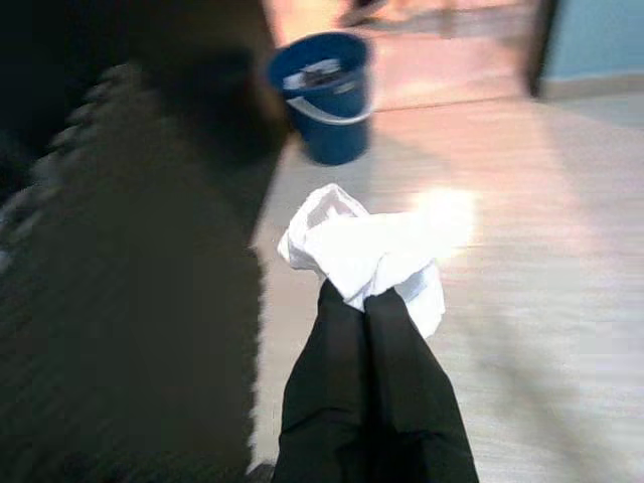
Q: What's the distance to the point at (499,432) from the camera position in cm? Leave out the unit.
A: 71.2
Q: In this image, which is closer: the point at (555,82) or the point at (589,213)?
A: point at (589,213)
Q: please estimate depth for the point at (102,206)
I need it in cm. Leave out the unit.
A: 51.2
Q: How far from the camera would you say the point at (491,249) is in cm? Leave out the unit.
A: 93.2
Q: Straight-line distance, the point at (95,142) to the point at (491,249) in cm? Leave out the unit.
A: 80.2
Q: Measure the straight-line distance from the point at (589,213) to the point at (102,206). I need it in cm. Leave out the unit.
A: 98.0
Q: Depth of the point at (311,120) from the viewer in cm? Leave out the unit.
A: 105.2
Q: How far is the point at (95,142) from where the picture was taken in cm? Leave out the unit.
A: 51.9
